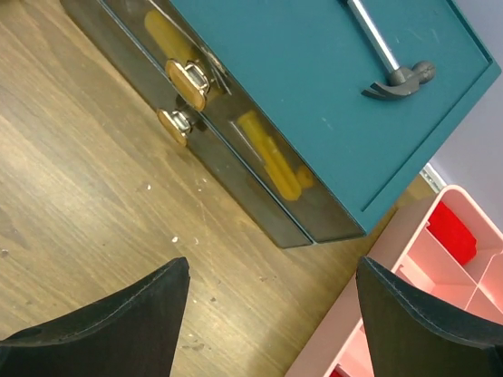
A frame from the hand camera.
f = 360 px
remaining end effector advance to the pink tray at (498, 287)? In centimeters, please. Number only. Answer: 15.4
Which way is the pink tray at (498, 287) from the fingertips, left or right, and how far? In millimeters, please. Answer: right 295
